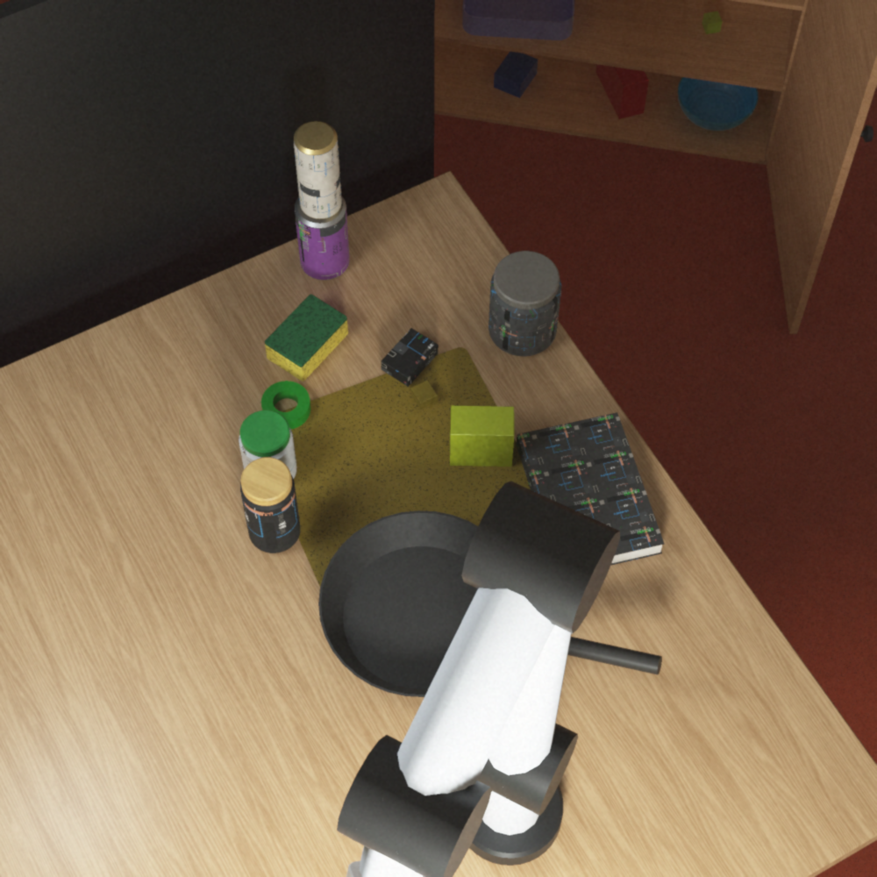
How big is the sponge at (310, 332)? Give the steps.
Actual size ≈ 10.3 cm
Edges: (279, 366), (333, 308)
Size in pixels = √((333 − 279)² + (366 − 308)²) = 79 px
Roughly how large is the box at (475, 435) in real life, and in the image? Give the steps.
Actual size ≈ 7.6 cm
Edges: (451, 435), (513, 436)
Size in pixels = √((513 − 451)² + (436 − 435)²) = 62 px
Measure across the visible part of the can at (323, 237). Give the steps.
Actual size ≈ 6.4 cm
Edges: (298, 239), (347, 236)
Size in pixels = √((347 − 298)² + (239 − 236)²) = 49 px
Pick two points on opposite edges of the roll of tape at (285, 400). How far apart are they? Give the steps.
Actual size ≈ 6.6 cm
Edges: (267, 388), (309, 416)
Size in pixels = √((309 − 267)² + (416 − 388)²) = 50 px
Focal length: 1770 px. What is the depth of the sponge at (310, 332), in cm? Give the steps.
Depth = focal length × actual size / size in pixels = 1770 × 10.3 / 79 = 230.8 cm
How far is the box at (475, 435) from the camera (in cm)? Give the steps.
Depth = focal length × actual size / size in pixels = 1770 × 7.6 / 62 = 217.0 cm
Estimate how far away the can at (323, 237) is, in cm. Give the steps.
Depth = focal length × actual size / size in pixels = 1770 × 6.4 / 49 = 231.2 cm
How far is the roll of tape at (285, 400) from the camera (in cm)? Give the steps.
Depth = focal length × actual size / size in pixels = 1770 × 6.6 / 50 = 233.6 cm
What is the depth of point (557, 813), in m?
1.947
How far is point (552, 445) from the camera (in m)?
2.194
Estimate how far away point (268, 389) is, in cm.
224.3
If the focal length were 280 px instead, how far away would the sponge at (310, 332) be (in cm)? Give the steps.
Depth = focal length × actual size / size in pixels = 280 × 10.3 / 79 = 36.5 cm
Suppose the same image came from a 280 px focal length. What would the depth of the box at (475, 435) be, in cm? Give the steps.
Depth = focal length × actual size / size in pixels = 280 × 7.6 / 62 = 34.3 cm
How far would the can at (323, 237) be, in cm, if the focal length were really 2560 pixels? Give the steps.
Depth = focal length × actual size / size in pixels = 2560 × 6.4 / 49 = 334.4 cm
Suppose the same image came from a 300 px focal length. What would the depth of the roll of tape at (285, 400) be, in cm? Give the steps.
Depth = focal length × actual size / size in pixels = 300 × 6.6 / 50 = 39.6 cm
